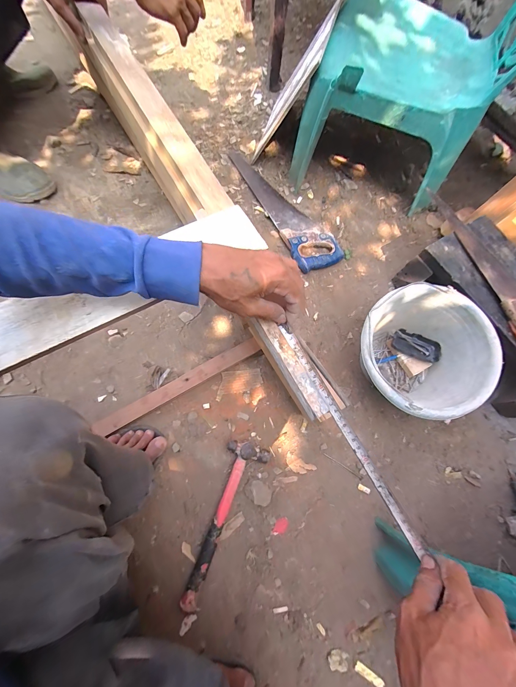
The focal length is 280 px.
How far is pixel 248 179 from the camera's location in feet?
2.606

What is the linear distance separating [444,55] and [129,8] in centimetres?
108.6

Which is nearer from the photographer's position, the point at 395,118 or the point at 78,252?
the point at 78,252

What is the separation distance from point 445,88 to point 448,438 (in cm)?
77.7

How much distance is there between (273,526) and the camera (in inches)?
22.45

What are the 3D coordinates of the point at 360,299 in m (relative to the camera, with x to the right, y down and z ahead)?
(0.265, -0.113, 0.715)

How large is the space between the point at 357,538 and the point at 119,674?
44.3 centimetres

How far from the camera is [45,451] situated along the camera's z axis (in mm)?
201

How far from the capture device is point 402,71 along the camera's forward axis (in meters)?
0.620

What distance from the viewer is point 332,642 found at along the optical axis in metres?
0.519

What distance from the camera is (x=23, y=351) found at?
337 millimetres

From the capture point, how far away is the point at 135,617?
0.360 metres

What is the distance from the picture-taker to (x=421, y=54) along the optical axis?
639 mm

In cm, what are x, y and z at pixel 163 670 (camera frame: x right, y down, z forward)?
(-11.2, 38.9, 32.9)

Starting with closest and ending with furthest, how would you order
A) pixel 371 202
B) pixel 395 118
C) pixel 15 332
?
pixel 15 332 → pixel 395 118 → pixel 371 202

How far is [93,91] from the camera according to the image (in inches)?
33.98

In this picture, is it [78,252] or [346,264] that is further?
[346,264]

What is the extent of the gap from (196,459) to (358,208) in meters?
0.782

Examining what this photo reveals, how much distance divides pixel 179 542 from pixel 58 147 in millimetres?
1069

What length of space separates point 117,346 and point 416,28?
40.73 inches

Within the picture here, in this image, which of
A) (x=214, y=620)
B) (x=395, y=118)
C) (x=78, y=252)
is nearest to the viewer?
(x=78, y=252)

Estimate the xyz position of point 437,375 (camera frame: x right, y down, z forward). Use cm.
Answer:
(39.9, 7.2, 61.6)

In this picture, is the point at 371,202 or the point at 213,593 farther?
the point at 371,202
